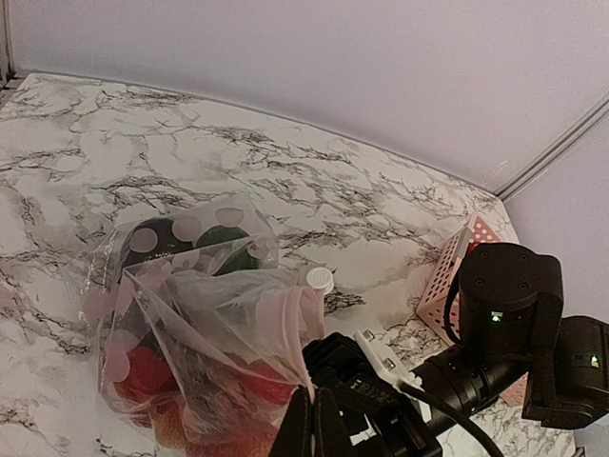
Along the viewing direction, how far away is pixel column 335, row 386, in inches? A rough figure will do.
About 6 inches from the camera.
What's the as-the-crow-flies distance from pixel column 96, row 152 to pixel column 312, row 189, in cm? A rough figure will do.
It's about 31 centimetres.
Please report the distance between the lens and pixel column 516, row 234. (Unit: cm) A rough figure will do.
Close to 77 centimetres.
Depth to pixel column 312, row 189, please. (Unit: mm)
I'd estimate 467 millimetres.
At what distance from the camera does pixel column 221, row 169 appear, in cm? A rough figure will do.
41 centimetres, roughly.
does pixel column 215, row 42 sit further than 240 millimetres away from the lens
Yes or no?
yes
